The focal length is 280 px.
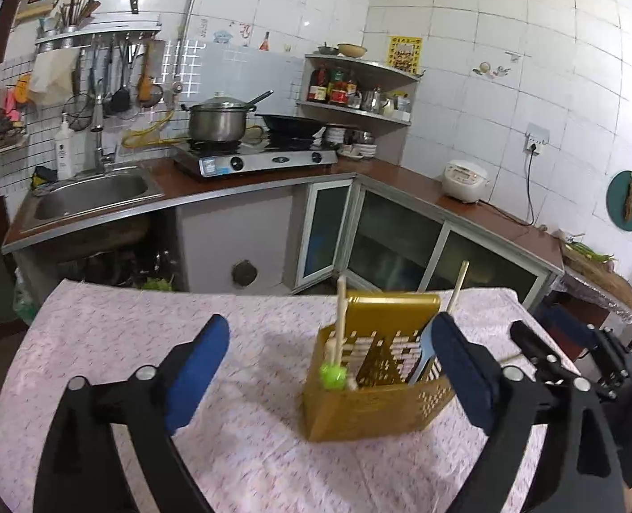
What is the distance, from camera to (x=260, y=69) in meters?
1.27

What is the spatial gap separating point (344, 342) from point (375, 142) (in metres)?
1.86

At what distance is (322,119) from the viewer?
1.71 meters

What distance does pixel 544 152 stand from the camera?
42.51 inches

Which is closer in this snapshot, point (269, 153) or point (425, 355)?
point (425, 355)

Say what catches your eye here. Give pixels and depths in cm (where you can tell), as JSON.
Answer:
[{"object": "rice cooker", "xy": [465, 180], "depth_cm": 118.0}, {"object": "sink", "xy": [92, 191]}, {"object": "pot", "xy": [217, 119], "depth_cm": 91.3}, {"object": "yellow slotted utensil holder", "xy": [374, 401], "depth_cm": 22.4}, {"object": "pink cloth table", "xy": [150, 338], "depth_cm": 34.2}, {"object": "blue-grey spatula", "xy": [423, 352], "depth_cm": 28.7}]

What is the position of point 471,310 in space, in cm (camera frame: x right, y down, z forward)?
(33.3, 12.1, 52.2)

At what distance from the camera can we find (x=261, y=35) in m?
1.14

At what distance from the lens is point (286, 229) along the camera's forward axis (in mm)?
1323

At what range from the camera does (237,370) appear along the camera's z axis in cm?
33.6

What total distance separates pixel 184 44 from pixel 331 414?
1460 millimetres

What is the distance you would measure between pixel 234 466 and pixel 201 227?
0.86 metres

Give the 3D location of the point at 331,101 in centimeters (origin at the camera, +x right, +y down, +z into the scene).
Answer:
(8.7, -96.5, 152.8)

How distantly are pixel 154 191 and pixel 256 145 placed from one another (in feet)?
1.74

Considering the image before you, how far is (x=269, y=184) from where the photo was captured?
3.326 ft

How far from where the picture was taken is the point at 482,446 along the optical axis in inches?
10.34
